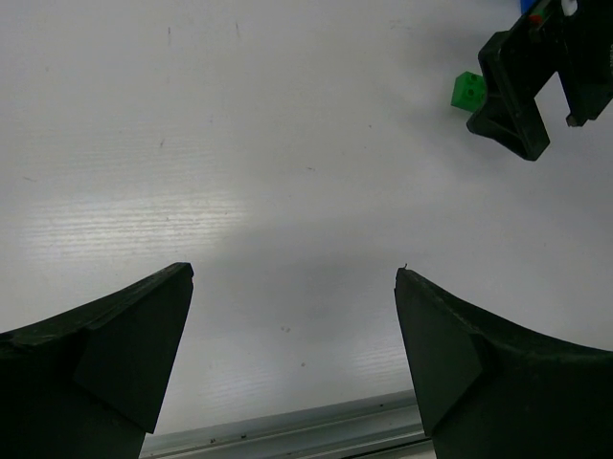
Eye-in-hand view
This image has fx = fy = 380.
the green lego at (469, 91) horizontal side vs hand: Right.
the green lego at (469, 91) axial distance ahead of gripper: 11 inches.
